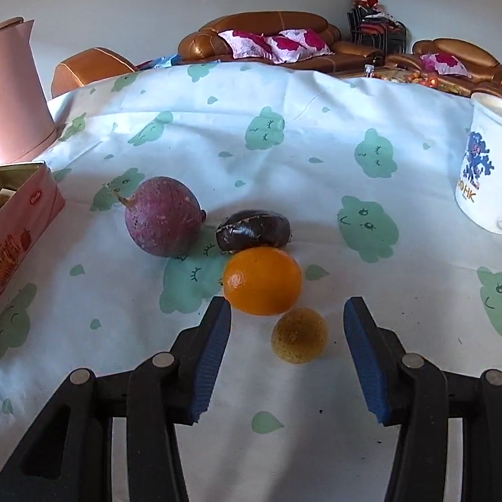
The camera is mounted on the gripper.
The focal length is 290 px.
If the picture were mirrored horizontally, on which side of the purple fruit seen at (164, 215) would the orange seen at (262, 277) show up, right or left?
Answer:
left
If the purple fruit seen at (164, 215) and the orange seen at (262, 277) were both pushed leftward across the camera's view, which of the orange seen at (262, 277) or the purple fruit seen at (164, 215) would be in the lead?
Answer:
the purple fruit
